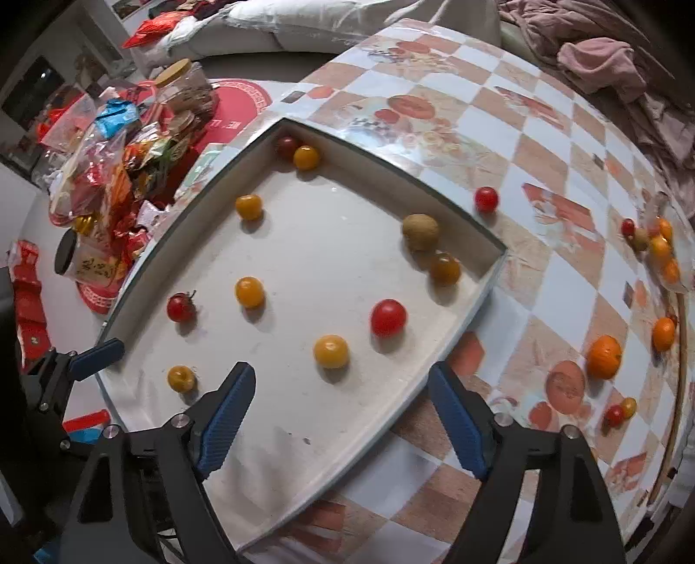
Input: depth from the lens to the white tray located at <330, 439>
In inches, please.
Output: About 6.3 inches
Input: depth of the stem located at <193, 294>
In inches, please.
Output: About 7.6 inches
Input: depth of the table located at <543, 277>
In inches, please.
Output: About 6.6 inches
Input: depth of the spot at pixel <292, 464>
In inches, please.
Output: About 6.1 inches
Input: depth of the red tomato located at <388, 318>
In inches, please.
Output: About 6.1 inches
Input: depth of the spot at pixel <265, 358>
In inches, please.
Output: About 6.9 inches
